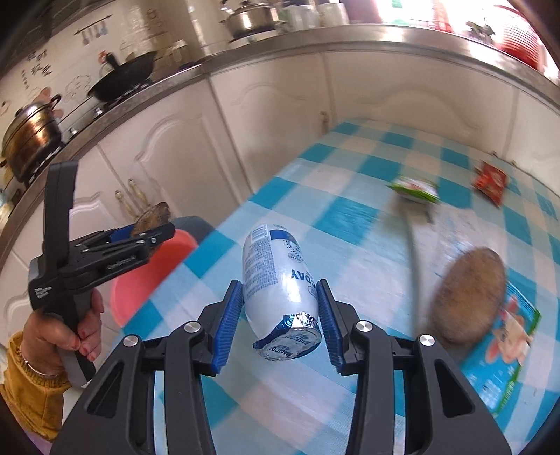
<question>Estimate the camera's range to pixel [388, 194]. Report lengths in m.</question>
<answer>0.231 m</answer>
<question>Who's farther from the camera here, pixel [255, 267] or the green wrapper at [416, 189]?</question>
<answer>the green wrapper at [416, 189]</answer>
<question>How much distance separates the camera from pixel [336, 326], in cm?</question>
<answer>7.9 cm</answer>
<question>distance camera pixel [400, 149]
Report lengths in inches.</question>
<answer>11.6 in</answer>
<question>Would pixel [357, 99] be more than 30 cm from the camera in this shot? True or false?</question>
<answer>true</answer>
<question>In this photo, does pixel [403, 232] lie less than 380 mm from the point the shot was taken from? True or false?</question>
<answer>true</answer>
